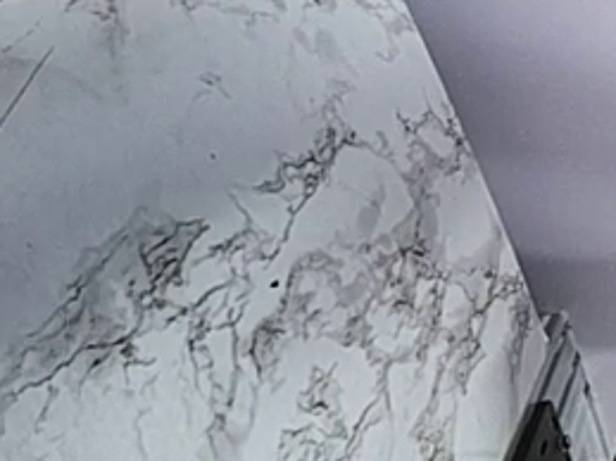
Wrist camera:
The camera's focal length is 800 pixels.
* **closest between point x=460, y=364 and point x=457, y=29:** point x=460, y=364
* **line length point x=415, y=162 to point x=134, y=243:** 23.9 cm
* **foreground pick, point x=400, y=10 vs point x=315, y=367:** point x=315, y=367
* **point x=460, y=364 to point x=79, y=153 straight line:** 26.5 cm
